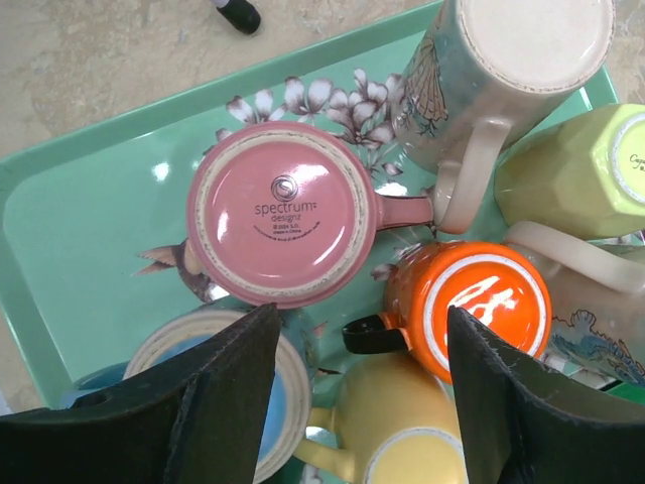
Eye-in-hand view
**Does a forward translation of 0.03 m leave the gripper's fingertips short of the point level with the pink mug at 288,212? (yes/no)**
Yes

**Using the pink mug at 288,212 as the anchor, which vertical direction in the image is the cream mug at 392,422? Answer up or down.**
down

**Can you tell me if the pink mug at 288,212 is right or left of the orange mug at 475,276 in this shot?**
left

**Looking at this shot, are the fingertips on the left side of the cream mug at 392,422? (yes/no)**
Yes

